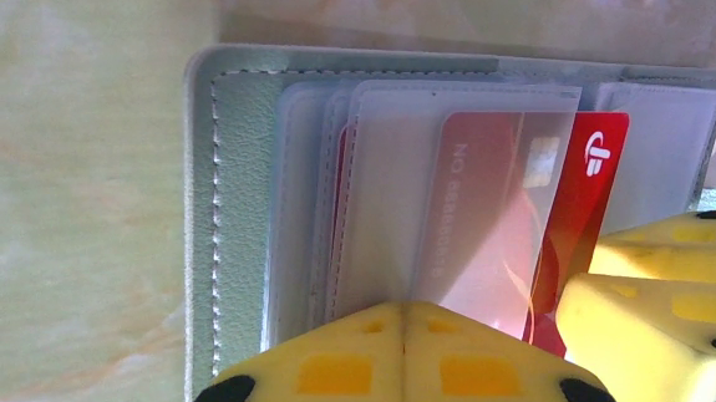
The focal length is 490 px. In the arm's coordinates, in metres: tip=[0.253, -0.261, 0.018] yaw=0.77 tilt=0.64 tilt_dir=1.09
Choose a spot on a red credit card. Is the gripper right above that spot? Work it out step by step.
Red credit card: at (585, 207)
Going straight down, the gripper lands at: (404, 296)
Error right in the image ≈ 0.049 m
Error up in the image ≈ 0.007 m
Image right, in the arm's axes = (cos(yaw), sin(yaw)) = (cos(0.77), sin(0.77)) = (0.718, 0.696)
Image up, in the arm's axes = (-sin(yaw), cos(yaw)) = (-0.696, 0.718)
Move = error right × image right + error up × image up = 0.049 × (0.718, 0.696) + 0.007 × (-0.696, 0.718) = (0.030, 0.039) m
New position = tip + move = (0.253, -0.261) + (0.030, 0.039) = (0.283, -0.222) m
Distance to move = √(0.030² + 0.039²) = 0.049 m
Lined up (within 0.02 m)? 0.049 ≥ 0.02, so no
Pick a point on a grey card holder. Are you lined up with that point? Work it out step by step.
Grey card holder: at (237, 219)
Going straight down, the gripper lands at: (404, 296)
Error right in the image ≈ -0.029 m
Error up in the image ≈ 0.023 m
Image right, in the arm's axes = (cos(yaw), sin(yaw)) = (cos(0.77), sin(0.77)) = (0.718, 0.696)
Image up, in the arm's axes = (-sin(yaw), cos(yaw)) = (-0.696, 0.718)
Move = error right × image right + error up × image up = -0.029 × (0.718, 0.696) + 0.023 × (-0.696, 0.718) = (-0.037, -0.004) m
New position = tip + move = (0.253, -0.261) + (-0.037, -0.004) = (0.216, -0.265) m
Distance to move = √((-0.037)² + (-0.004)²) = 0.037 m
Lined up (within 0.02 m)? 0.037 ≥ 0.02, so no
